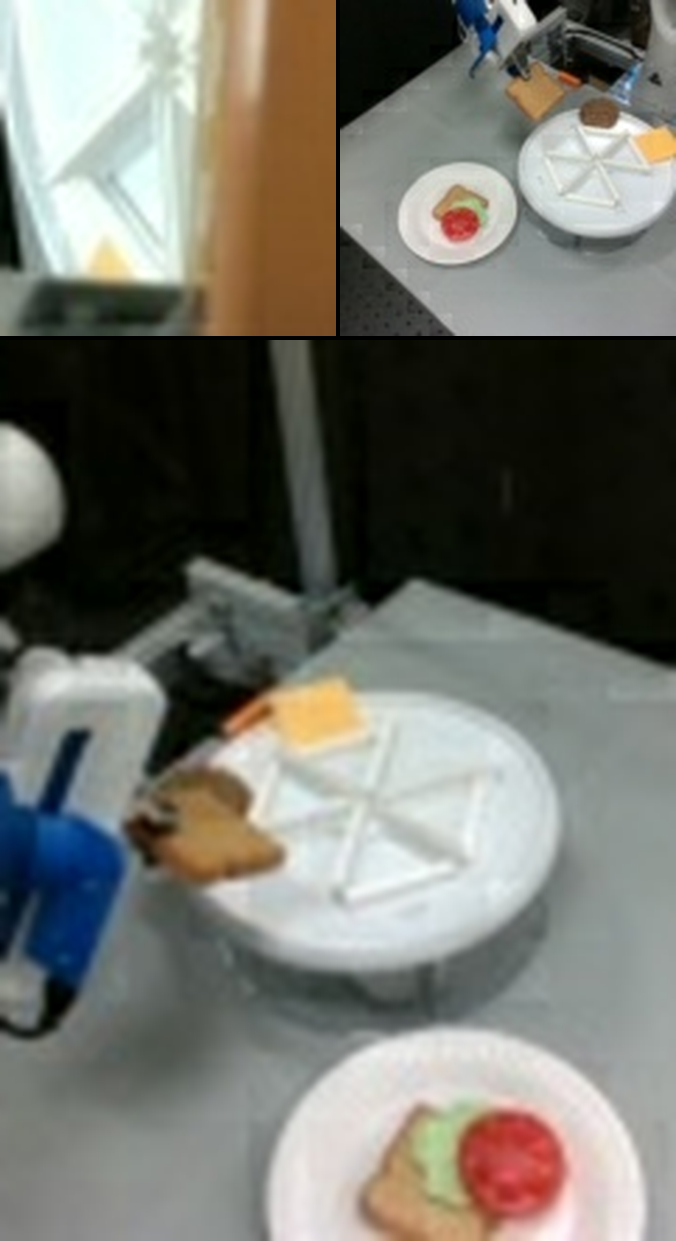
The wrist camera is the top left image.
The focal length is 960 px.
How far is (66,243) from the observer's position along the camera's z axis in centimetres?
33.8

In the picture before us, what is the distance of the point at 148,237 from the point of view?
0.292 meters

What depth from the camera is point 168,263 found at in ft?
0.927

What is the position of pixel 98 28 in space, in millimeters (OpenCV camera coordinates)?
(-21, -42, 298)

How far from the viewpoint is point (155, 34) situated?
244 mm

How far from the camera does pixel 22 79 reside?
0.355 m

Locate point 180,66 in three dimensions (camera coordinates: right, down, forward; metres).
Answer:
(0.003, -0.025, 0.239)

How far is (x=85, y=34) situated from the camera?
0.306 m

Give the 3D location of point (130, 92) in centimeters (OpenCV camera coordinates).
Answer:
(-1.0, -2.0, 26.2)

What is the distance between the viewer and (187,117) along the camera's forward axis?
242 mm

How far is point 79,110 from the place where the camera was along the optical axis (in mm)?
313

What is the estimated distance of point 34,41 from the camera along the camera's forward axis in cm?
33.9
